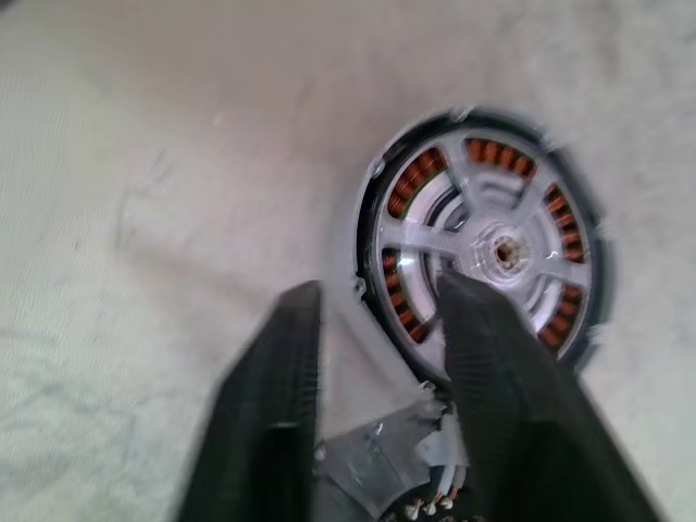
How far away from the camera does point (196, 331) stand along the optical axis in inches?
5.11

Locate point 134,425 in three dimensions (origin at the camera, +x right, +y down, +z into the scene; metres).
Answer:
(-0.060, 0.047, 0.122)

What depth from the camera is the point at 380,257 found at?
0.415 ft

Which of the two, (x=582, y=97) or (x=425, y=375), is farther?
(x=582, y=97)

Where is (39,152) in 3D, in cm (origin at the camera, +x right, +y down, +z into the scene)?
(-8.6, -3.1, 12.0)

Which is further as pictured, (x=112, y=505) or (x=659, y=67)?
(x=659, y=67)

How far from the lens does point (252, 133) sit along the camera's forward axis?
144 mm

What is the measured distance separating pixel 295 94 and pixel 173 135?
4.4cm

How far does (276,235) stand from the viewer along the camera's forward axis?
0.463ft

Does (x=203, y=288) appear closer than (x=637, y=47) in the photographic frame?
Yes

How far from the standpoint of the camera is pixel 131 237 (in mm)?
128

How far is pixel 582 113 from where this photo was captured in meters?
0.201

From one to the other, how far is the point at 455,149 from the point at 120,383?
123 mm

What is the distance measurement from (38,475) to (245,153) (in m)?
0.110

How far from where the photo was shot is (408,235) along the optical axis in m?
0.132

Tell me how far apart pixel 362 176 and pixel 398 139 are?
21mm

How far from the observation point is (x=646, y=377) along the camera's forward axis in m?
0.189

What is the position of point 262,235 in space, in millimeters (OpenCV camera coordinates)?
(-26, -9, 140)

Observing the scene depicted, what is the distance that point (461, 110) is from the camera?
0.133 m

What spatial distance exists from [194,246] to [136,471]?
0.067 metres

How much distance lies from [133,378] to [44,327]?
0.028 m
